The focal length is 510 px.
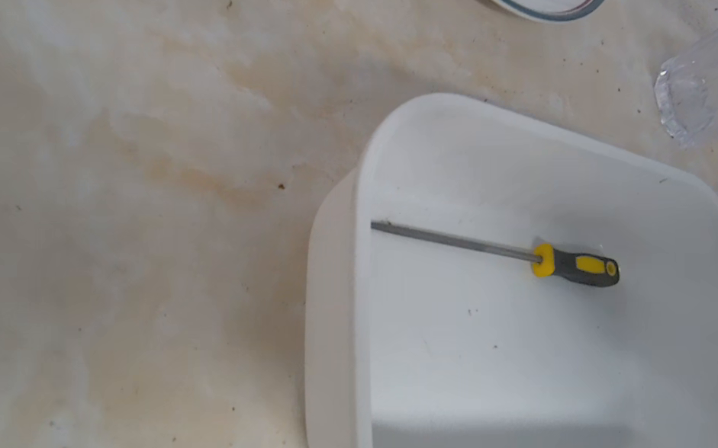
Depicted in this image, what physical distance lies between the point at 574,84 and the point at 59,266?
32.6 centimetres

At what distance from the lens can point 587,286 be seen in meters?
0.319

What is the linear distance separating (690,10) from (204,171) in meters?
0.439

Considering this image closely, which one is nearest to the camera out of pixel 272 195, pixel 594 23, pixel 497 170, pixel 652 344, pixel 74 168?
pixel 74 168

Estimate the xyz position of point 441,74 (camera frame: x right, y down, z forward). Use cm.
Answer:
(4.2, -7.5, 29.5)

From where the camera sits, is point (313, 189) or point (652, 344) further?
point (652, 344)

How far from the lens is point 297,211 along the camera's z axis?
227 mm

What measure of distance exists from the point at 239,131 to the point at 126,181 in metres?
0.053

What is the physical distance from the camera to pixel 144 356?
179 millimetres

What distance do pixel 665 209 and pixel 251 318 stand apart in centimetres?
22.1

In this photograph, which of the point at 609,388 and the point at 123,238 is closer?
the point at 123,238

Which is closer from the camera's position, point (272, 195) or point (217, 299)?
point (217, 299)

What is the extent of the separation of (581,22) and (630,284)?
0.565 feet

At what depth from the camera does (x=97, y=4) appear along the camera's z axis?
196 millimetres

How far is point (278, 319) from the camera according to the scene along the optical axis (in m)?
0.212

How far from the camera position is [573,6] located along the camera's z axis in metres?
0.340

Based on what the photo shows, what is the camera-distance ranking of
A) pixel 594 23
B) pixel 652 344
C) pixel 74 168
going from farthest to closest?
pixel 594 23
pixel 652 344
pixel 74 168

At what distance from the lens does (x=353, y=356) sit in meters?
0.154

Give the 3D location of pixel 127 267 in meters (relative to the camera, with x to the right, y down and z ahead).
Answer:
(-0.088, 0.016, 0.182)

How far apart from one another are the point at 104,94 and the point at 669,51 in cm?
42.2

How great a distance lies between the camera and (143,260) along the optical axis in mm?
186

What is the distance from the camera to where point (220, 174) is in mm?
210

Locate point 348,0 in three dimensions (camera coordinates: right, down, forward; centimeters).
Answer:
(-0.8, -10.4, 26.7)
